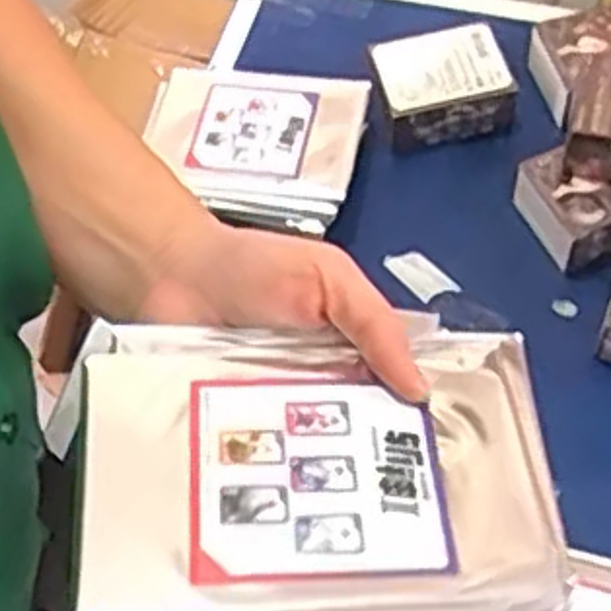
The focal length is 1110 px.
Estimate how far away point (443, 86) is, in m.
0.799
